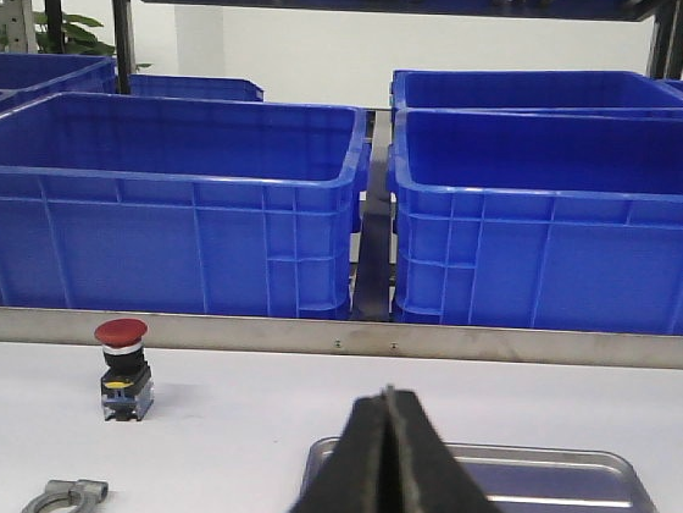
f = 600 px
> need the TCP aimed at the tray at x=575, y=478, camera frame up or down?
down
> tcp to the tray at x=575, y=478 along the approach axis, how far
Answer in centimetres.
25.7
> I need to center on the tray at x=575, y=478. Shift left or right?
right
